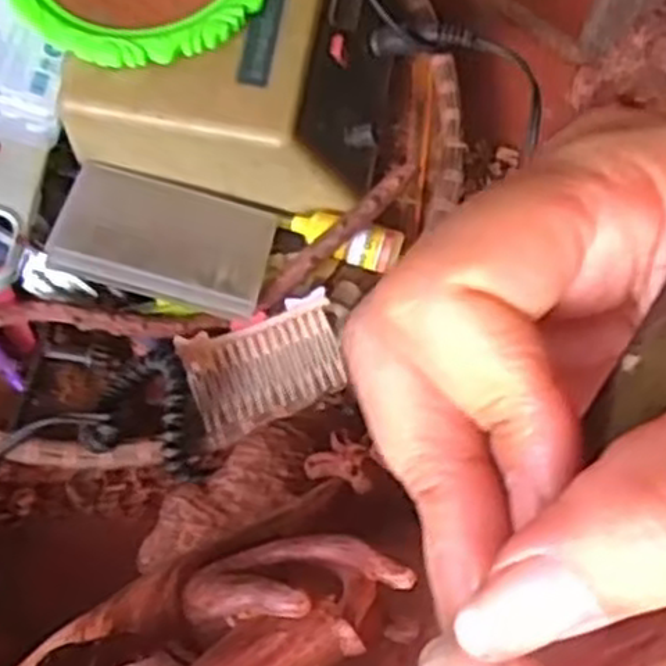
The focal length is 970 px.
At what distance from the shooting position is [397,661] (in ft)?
0.625

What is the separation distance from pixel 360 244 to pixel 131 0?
0.251 metres

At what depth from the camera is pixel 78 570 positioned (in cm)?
44.5

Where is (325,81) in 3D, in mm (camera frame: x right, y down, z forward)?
(-4, -117, 458)

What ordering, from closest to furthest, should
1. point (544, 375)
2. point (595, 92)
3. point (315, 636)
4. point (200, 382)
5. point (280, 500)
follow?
point (544, 375) → point (315, 636) → point (280, 500) → point (595, 92) → point (200, 382)

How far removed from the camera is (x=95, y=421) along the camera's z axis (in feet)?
1.334

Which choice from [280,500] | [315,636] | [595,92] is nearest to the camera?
[315,636]

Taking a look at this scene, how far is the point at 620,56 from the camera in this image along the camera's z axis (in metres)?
0.398

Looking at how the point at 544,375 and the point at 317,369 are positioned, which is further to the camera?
the point at 317,369

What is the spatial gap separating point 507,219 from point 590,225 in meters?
0.013

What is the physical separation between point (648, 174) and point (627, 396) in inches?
1.28

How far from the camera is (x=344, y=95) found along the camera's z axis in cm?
46.9

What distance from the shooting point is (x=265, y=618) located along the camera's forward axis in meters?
0.183

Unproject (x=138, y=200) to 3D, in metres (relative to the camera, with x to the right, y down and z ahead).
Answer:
(-0.094, -0.064, 0.469)

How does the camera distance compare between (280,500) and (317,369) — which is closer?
(280,500)

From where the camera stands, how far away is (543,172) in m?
0.144

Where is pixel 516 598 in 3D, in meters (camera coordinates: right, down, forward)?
(0.024, 0.035, 0.127)

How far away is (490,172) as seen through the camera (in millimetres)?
509

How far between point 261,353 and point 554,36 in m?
0.246

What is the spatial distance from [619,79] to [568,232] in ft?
0.926

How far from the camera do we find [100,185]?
1.525 ft

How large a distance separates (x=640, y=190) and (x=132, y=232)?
0.346 metres
